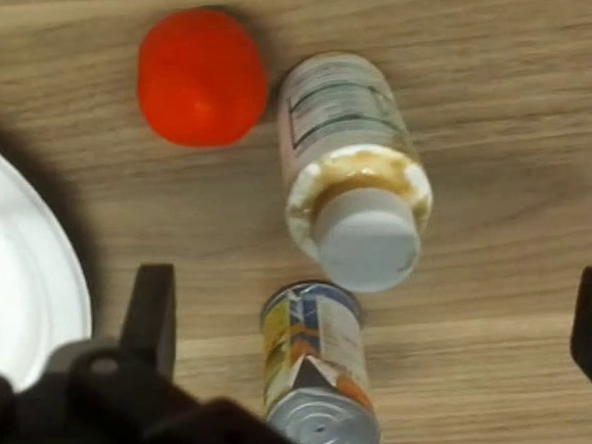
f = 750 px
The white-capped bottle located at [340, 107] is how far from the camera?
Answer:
approximately 22.8 centimeters
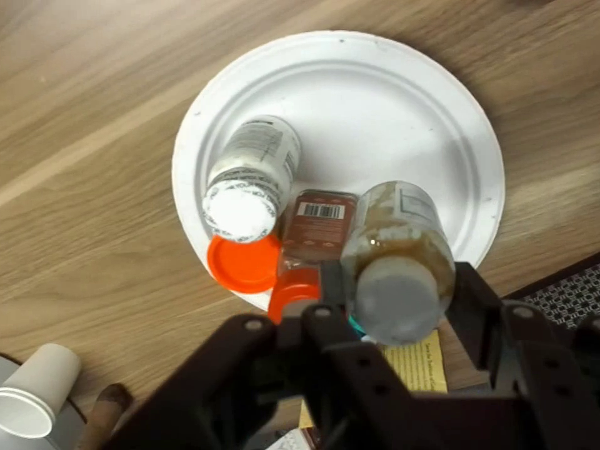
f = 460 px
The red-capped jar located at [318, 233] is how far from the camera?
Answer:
approximately 27.2 centimeters
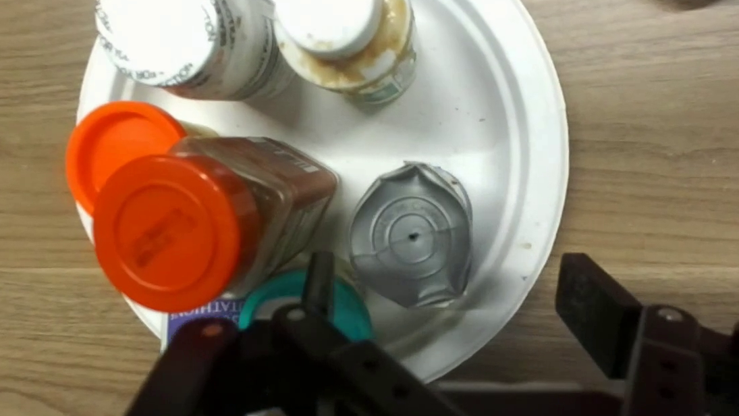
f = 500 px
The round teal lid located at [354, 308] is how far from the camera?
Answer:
approximately 18.0 centimeters
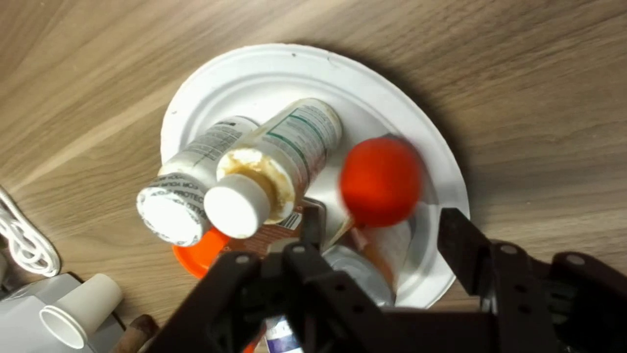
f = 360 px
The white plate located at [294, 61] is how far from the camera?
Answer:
approximately 18.9 centimeters
